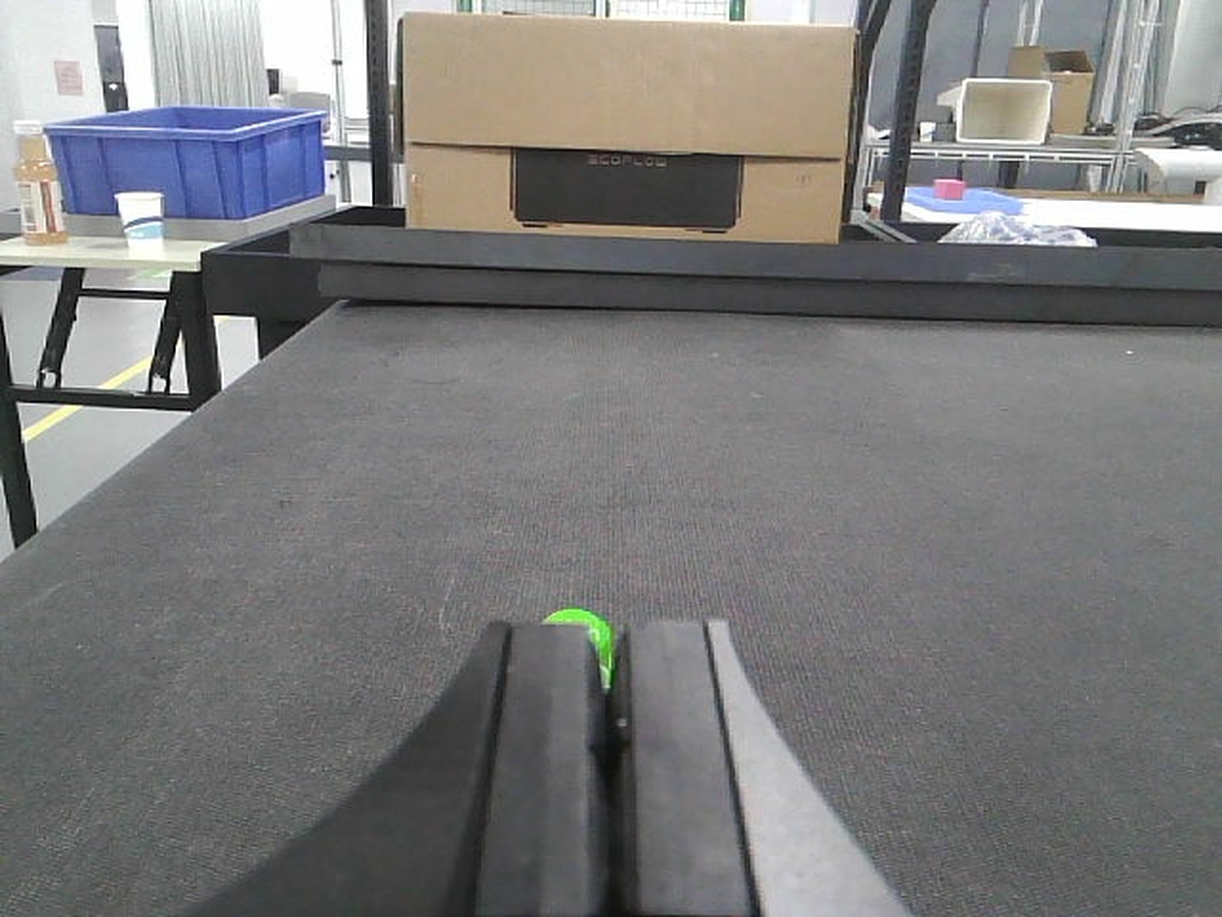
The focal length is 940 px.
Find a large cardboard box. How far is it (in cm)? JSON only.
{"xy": [627, 130], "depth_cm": 94.1}
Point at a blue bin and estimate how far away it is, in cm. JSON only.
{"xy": [188, 161], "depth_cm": 143.2}
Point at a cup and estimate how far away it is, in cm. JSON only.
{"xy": [138, 214], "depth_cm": 137.3}
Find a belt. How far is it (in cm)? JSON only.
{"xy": [764, 497], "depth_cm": 55.2}
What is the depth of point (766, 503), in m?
0.55
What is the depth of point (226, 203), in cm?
145.5
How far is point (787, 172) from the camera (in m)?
0.95
